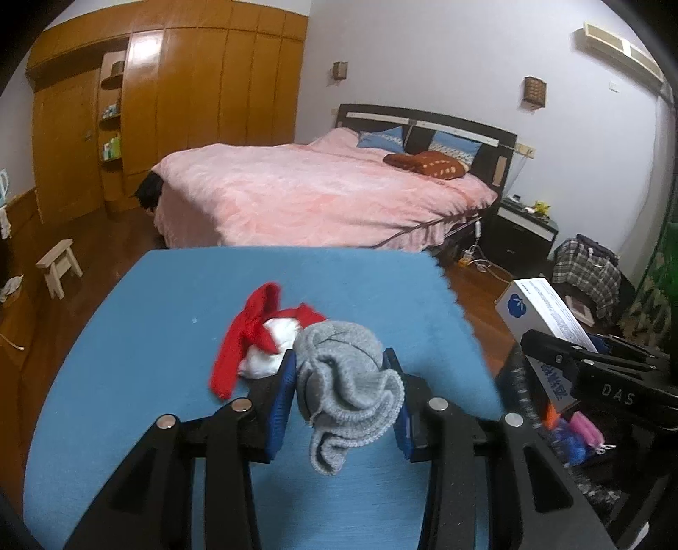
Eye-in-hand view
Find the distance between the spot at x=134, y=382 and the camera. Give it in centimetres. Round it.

21 cm

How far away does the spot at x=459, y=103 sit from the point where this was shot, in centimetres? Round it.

164 cm

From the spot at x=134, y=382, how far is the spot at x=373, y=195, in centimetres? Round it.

82 cm

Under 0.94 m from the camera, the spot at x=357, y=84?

No

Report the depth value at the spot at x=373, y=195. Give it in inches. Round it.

32 in

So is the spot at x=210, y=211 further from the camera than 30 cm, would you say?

Yes

